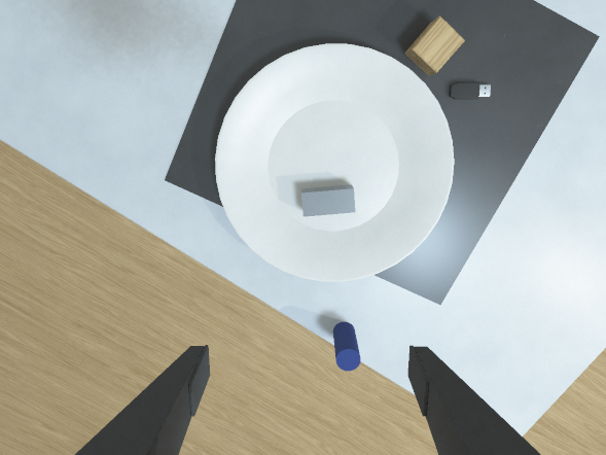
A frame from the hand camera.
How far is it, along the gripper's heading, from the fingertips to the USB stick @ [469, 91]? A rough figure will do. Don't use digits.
Thirty-two centimetres

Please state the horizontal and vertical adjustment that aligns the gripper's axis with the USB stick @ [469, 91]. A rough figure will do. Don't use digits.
Right by seventeen centimetres, up by ten centimetres

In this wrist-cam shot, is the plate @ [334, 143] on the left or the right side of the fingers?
Right

